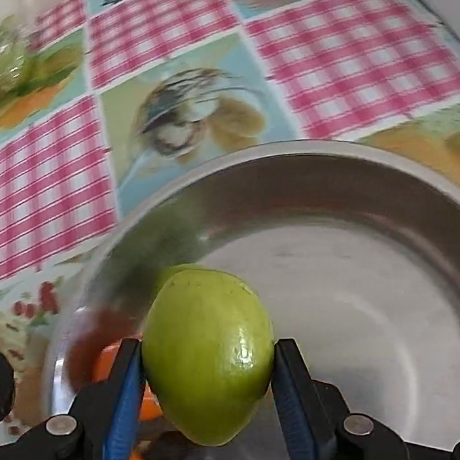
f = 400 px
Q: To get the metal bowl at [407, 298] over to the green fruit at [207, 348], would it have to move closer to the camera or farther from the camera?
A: closer
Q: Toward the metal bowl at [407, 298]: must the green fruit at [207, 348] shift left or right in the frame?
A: right
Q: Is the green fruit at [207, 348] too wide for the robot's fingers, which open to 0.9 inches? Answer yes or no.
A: yes
